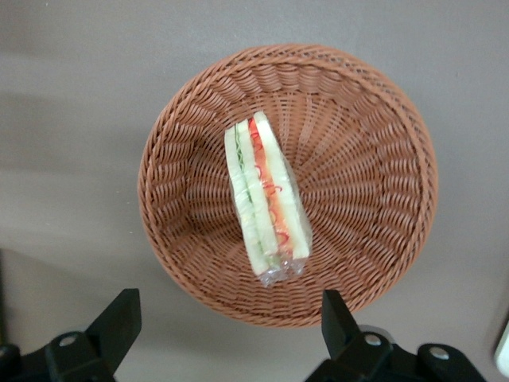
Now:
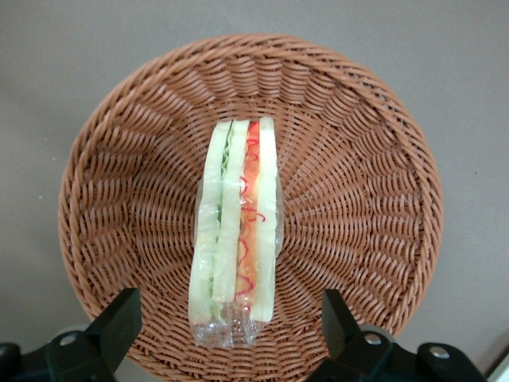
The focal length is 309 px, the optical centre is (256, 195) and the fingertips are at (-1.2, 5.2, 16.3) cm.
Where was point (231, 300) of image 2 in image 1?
[275, 251]
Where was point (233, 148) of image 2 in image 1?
[243, 146]
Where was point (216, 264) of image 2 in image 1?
[259, 231]
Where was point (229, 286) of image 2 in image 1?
[271, 242]
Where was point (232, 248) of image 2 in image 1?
[265, 217]
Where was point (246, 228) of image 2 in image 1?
[270, 200]
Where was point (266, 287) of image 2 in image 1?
[297, 234]
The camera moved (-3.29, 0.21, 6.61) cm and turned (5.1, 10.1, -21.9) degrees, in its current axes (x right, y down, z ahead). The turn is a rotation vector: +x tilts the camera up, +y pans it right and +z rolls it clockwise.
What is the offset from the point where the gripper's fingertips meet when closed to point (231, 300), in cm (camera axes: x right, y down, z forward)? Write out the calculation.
Match in image 1: (275, 251)
Lens distortion: small
Without the rotation = (275, 251) rotated by (-5.1, -10.1, 21.9) degrees = (193, 273)
Shift in x = 193 − 231 = -38 px
Pixels from centre = 193 − 256 = -63 px
Depth = (focal length × move right − pixels from centre × move ahead) ÷ shift = (309 × (-3.29) − (-63) × 6.61) ÷ (-38) = (-1016.61 − (-416.43)) ÷ (-38) = -600.18 ÷ (-38) = 15.8 cm
Right of the camera = (x − centre x) × depth ÷ focal length = (231 − 256) × 15.8 ÷ 309 = -1.3 cm
Down from the camera = (y − centre y) × depth ÷ focal length = (300 − 195) × 15.8 ÷ 309 = 5.4 cm
From the fingertips = (right, down, depth) − fingertips = (-1.3, 5.4, 15.8) − (-1.2, 5.2, 16.3) = (-0.1, 0.2, -0.5) cm
If I closed now, would that point be between the fingertips? yes
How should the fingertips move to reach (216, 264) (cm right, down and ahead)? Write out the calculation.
Match in image 1: (259, 231)
Lens distortion: small
Without the rotation = (259, 231) rotated by (-5.1, -10.1, 21.9) degrees = (185, 247)
Shift in x = 185 − 216 = -31 px
Pixels from centre = 185 − 256 = -71 px
Depth = (focal length × move right − pixels from centre × move ahead) ÷ shift = (309 × (-3.29) − (-71) × 6.61) ÷ (-31) = (-1016.61 − (-469.31)) ÷ (-31) = -547.3 ÷ (-31) = 17.7 cm
Right of the camera = (x − centre x) × depth ÷ focal length = (216 − 256) × 17.7 ÷ 309 = -2.3 cm
Down from the camera = (y − centre y) × depth ÷ focal length = (264 − 195) × 17.7 ÷ 309 = 4.0 cm
From the fingertips = (right, down, depth) − fingertips = (-2.3, 4.0, 17.7) − (-1.2, 5.2, 16.3) = (-1.1, -1.2, 1.4) cm
If I closed now, would that point be between the fingertips? no
